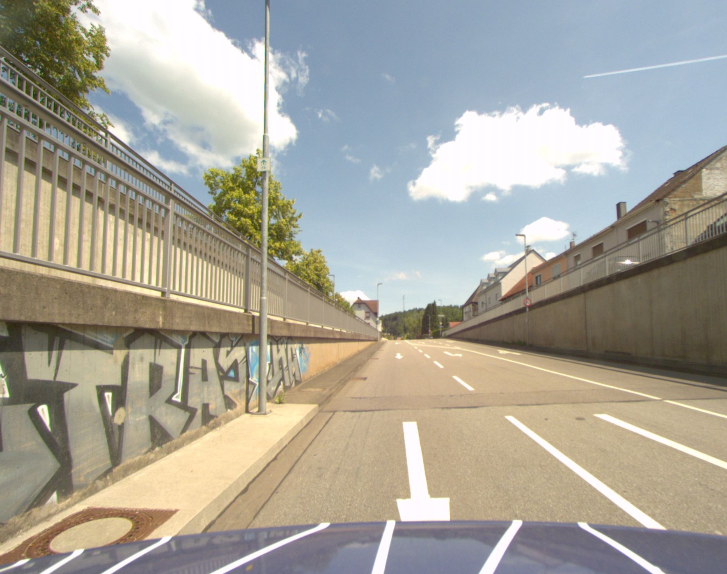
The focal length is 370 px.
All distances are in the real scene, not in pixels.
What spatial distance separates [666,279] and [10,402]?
55.9ft

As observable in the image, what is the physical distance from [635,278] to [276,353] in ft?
48.4

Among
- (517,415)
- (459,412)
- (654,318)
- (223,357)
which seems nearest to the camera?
(223,357)

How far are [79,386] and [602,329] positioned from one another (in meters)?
19.7

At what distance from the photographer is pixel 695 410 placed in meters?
6.35

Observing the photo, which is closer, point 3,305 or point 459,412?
point 3,305

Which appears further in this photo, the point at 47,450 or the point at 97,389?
the point at 97,389

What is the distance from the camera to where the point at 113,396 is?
361 cm

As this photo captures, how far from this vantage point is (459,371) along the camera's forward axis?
1438 cm

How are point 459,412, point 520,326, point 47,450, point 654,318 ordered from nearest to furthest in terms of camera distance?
point 47,450 → point 459,412 → point 654,318 → point 520,326

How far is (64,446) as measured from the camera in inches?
119

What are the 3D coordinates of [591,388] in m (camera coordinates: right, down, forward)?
(6.14, 2.70, 9.31)

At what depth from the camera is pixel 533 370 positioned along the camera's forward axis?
1352cm

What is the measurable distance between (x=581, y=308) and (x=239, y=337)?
61.8ft

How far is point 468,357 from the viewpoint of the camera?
21.0 m

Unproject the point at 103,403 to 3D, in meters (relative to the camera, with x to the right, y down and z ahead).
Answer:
(-2.34, 1.07, 3.47)

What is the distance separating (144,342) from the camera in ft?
12.9

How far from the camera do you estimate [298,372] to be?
1000 cm

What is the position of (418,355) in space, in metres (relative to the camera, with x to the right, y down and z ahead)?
(3.78, 4.61, 24.33)

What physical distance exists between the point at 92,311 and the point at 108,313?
0.51ft

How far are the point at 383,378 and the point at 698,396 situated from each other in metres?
8.75

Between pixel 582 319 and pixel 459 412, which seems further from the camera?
pixel 582 319

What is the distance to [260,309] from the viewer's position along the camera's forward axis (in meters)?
6.61
